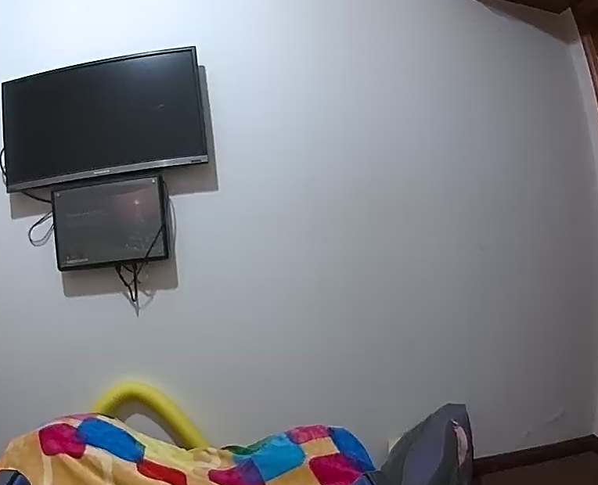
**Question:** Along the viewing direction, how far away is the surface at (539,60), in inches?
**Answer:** Close to 75.3 inches.

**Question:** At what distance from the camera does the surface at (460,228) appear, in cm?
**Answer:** Around 180.7 centimeters.

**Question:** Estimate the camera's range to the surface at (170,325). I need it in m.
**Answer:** The depth is 1.628 meters.

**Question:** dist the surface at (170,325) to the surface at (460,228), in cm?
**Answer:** Approximately 114.6 centimeters.

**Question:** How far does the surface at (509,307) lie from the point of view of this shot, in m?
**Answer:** 1.837 meters.

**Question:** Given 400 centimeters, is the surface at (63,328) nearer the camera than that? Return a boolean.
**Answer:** true

